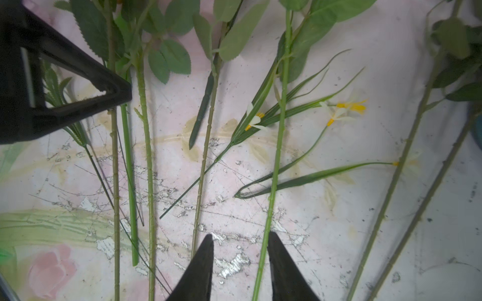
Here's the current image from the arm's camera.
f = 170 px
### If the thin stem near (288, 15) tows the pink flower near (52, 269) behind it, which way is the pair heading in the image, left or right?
right

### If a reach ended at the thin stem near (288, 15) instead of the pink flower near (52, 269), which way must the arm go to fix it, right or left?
left

